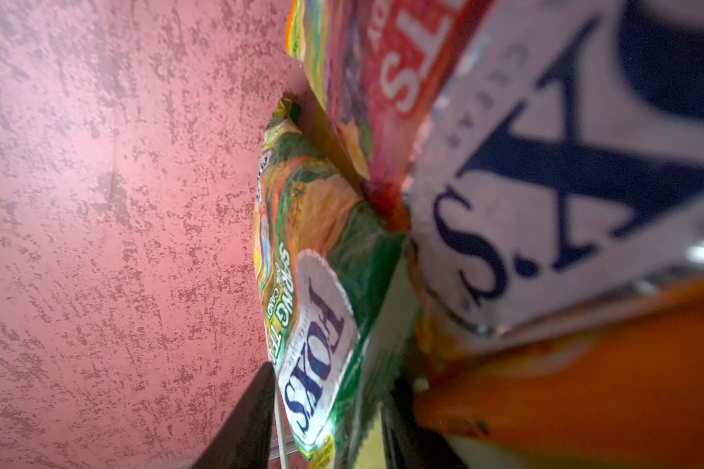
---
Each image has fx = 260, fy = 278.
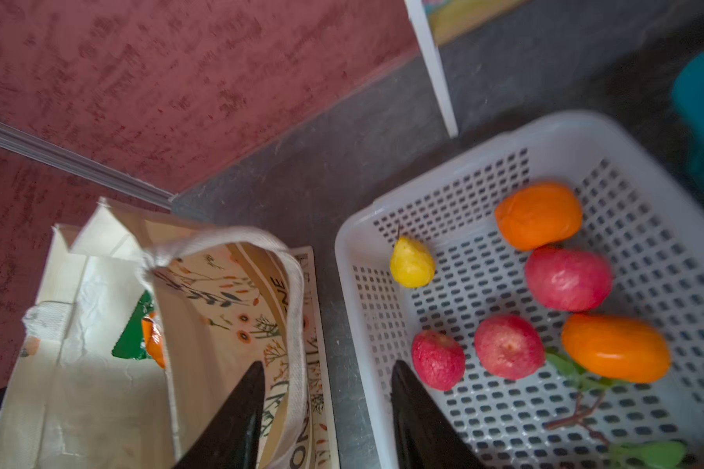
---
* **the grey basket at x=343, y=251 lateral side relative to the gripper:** right
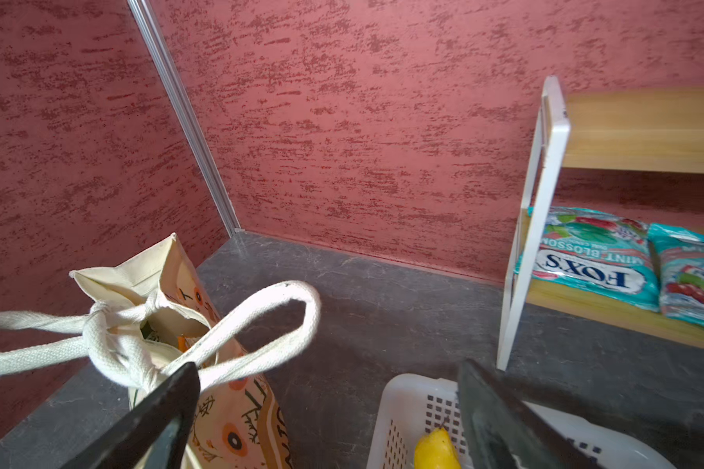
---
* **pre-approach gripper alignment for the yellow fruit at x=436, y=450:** right by 0.127 meters, then down by 0.249 meters
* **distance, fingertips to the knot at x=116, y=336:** 0.217 meters
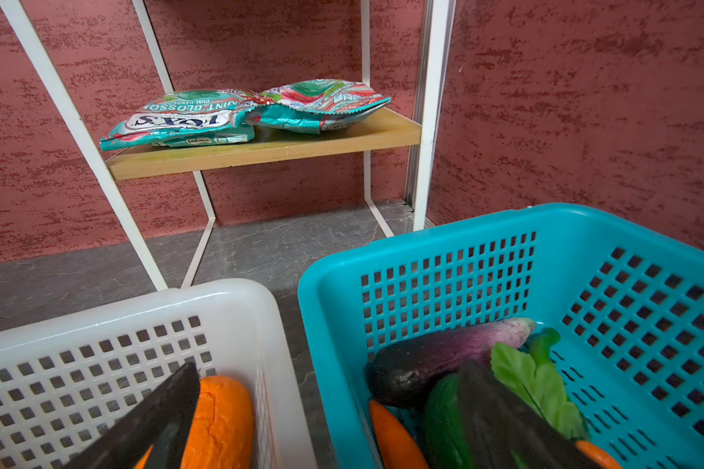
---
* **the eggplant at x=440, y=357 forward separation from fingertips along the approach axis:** 0.072 meters
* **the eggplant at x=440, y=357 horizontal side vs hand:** right
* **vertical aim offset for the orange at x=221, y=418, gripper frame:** down by 0.071 meters
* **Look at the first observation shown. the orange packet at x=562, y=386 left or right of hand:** right
